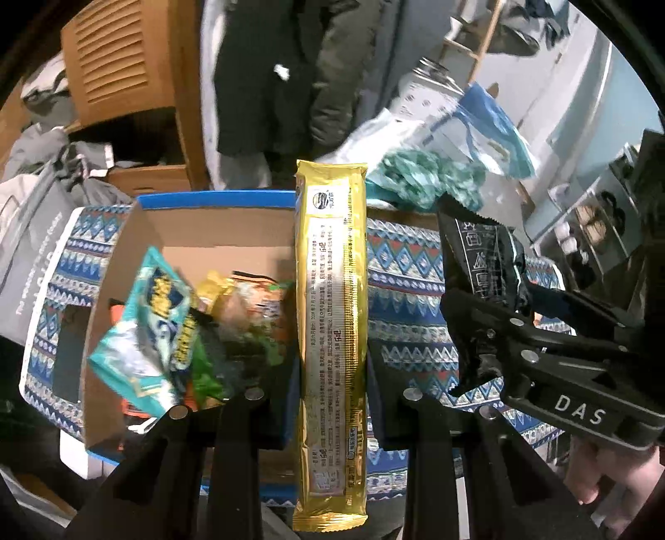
Q: Depth reading at point (185, 419)?
1. 12.7 centimeters 2. 6.3 centimeters
A: 2.
Q: Checking: how far is point (163, 211) from my camera right now?
1. 27.3 centimeters 2. 19.5 centimeters 3. 13.9 centimeters
A: 1.
Q: Can you tell me which is farther away, point (342, 435) or point (118, 298)?
1. point (118, 298) 2. point (342, 435)
A: 1.
Q: How far away from the viewer does point (306, 282) sit?
1. 11.5 centimeters 2. 21.2 centimeters
A: 1.
Q: Of point (115, 316) and point (513, 358), which lies nearer to the camera?
1. point (513, 358) 2. point (115, 316)
A: 1.
Q: Measure the straight-line distance from point (306, 282) to point (342, 435).
1. 7.2 centimeters 2. 3.4 centimeters 3. 1.6 centimeters
A: 1.
Q: Judging from the image, how far is point (118, 298) from point (163, 211)?
1. 54.0 centimeters 2. 6.1 centimeters 3. 12.6 centimeters 4. 26.1 centimeters
A: 3.
